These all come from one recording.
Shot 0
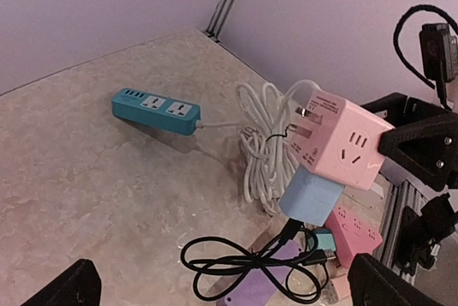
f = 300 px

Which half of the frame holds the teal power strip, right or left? left
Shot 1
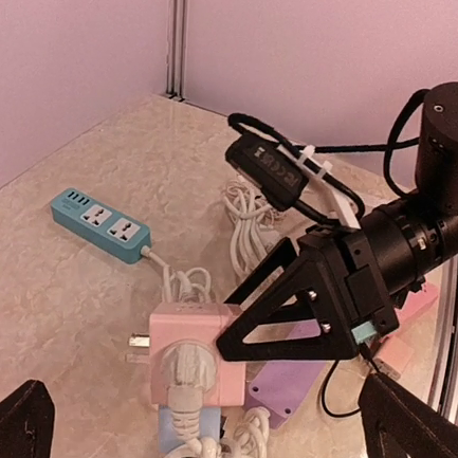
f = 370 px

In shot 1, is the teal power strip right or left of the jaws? left
